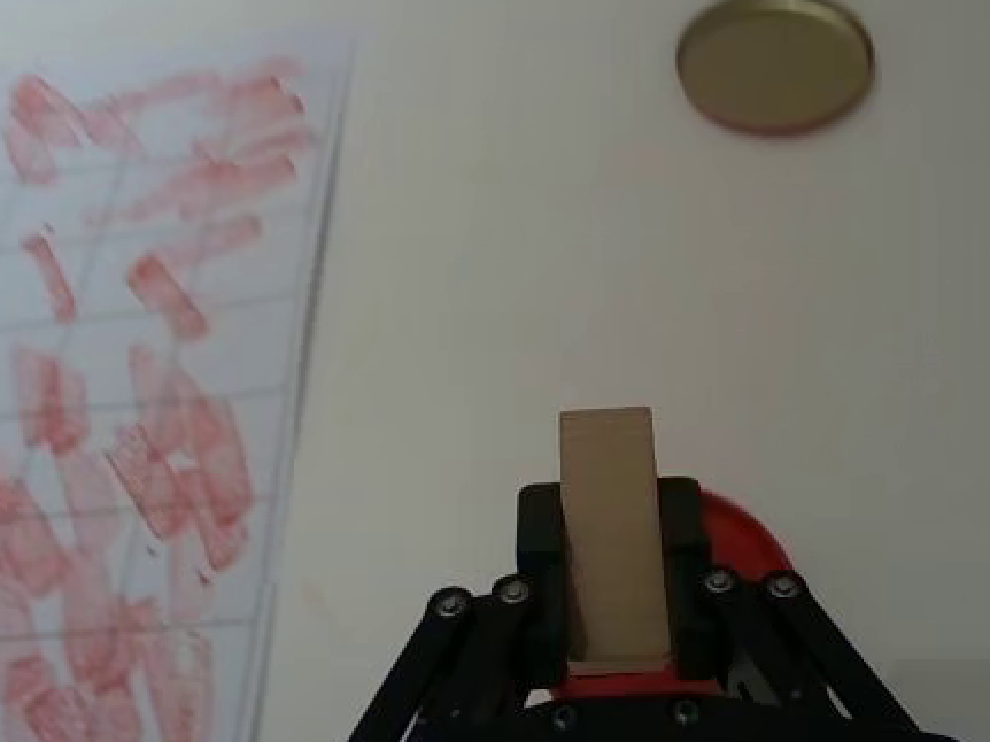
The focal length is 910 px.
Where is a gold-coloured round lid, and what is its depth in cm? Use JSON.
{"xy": [775, 63], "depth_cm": 30.3}
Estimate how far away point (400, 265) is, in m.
0.28
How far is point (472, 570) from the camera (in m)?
0.23
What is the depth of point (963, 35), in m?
0.30
